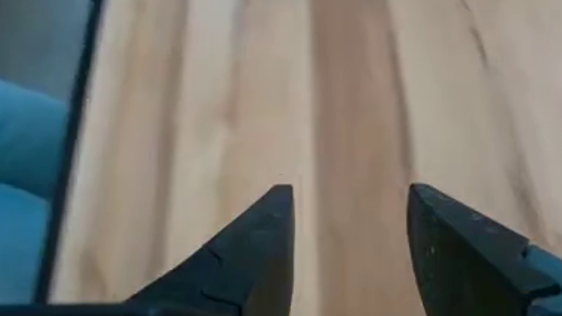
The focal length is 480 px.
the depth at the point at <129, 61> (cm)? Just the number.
32.1
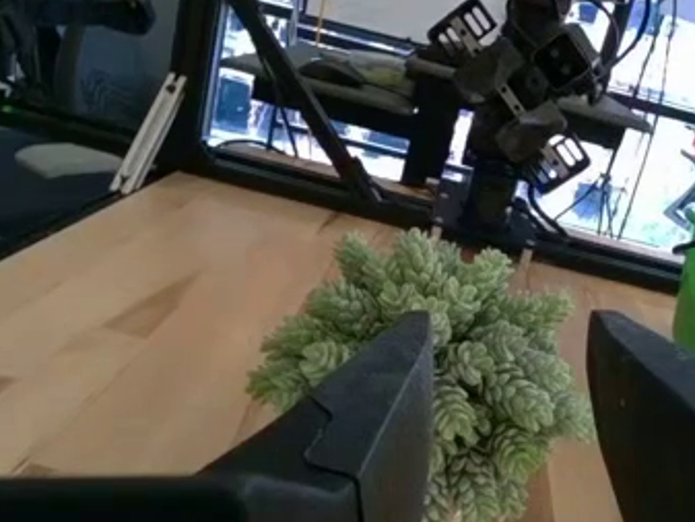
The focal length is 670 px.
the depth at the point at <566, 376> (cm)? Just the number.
28.5
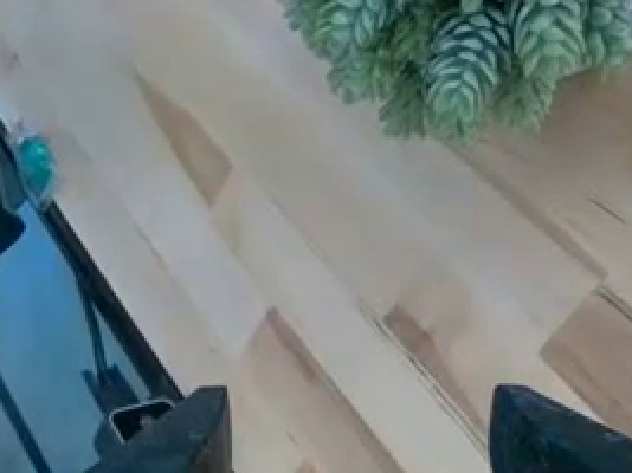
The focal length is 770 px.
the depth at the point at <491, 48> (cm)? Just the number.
20.9
